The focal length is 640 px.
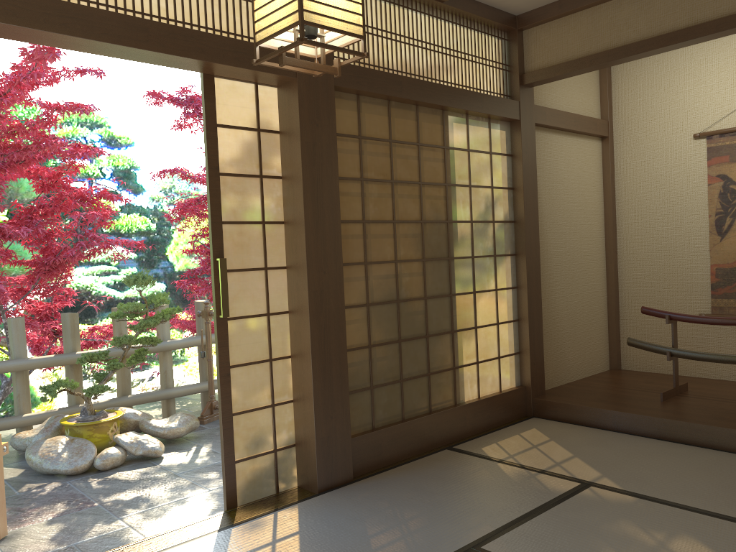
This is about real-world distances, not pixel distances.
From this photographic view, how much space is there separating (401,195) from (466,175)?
0.68m

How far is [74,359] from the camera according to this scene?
16.9 feet

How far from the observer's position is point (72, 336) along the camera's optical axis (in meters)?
5.24

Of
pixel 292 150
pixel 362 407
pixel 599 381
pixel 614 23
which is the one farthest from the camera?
pixel 599 381

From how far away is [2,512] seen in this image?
3.30 m

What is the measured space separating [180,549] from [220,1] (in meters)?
2.60

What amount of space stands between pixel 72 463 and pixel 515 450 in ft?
9.54

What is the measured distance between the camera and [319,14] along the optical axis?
1.64 meters

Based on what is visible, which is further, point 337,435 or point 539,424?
point 539,424

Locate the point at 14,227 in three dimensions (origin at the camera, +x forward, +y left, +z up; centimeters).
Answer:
(562, 311, 43)

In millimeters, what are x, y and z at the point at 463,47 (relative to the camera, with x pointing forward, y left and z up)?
(4446, -664, 1597)

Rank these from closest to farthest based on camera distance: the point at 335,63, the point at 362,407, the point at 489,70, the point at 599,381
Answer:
the point at 335,63, the point at 362,407, the point at 489,70, the point at 599,381

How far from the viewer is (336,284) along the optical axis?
3.54 metres

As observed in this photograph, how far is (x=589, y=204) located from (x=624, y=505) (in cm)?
310

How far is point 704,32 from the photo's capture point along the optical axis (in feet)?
12.5

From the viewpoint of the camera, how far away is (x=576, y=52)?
4461 millimetres

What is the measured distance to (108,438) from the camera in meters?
4.69

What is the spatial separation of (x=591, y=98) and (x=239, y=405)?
413 cm

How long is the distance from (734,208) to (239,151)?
12.8 feet

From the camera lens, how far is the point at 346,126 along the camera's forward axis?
3.72 meters

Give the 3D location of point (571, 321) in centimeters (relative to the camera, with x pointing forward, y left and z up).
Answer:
(535, -171, -38)

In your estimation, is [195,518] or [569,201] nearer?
[195,518]

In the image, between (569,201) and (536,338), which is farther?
(569,201)
